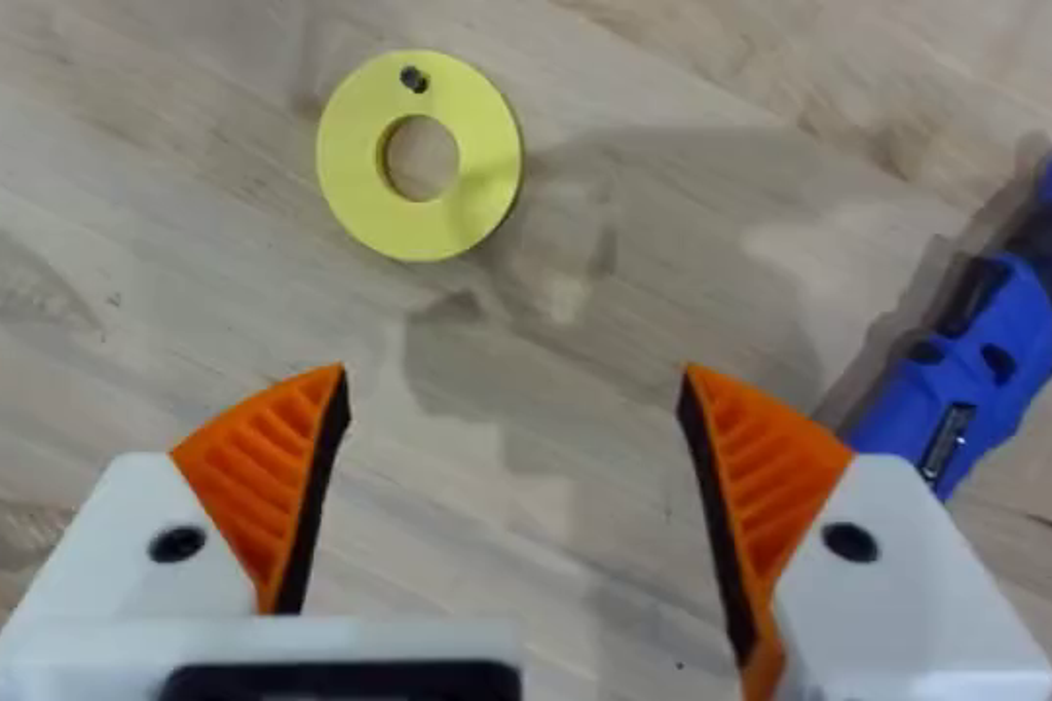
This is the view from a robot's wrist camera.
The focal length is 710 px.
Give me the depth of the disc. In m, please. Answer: about 0.32 m
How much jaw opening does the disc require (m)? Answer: about 0.09 m
